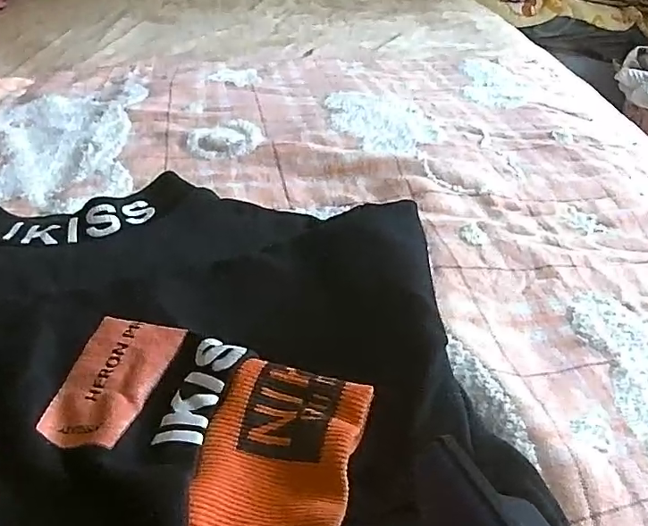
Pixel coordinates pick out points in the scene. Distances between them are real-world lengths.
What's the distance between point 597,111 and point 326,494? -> 51.1 cm
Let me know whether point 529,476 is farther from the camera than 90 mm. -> yes
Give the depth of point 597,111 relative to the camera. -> 51.6 cm
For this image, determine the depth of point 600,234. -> 33.1 cm
